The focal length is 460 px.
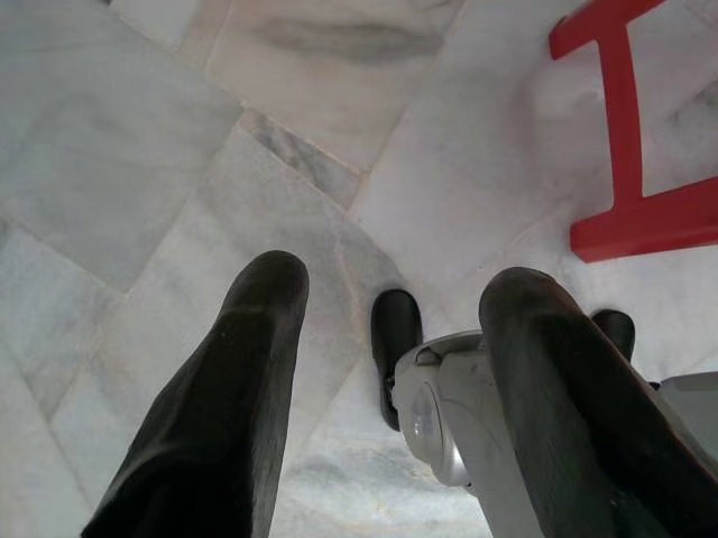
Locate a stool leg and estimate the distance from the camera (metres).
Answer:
(624, 136), 0.522 metres

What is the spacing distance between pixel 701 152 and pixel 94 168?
86.5 centimetres

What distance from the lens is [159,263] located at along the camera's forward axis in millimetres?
652

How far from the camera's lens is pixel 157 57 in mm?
641

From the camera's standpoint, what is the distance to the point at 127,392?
0.658 meters

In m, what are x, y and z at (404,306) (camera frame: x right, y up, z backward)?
(0.057, -0.047, -0.632)

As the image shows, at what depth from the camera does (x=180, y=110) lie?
2.115 feet

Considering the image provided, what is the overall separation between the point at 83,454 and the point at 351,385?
0.400 metres

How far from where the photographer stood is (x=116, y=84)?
2.105ft

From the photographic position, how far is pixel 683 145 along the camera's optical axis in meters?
0.651

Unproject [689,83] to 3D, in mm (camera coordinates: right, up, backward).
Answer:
(465, 270, -648)

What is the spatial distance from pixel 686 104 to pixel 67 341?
3.103ft

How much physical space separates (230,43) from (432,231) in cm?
39.0

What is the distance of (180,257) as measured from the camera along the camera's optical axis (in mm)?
652

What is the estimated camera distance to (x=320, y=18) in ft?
2.104
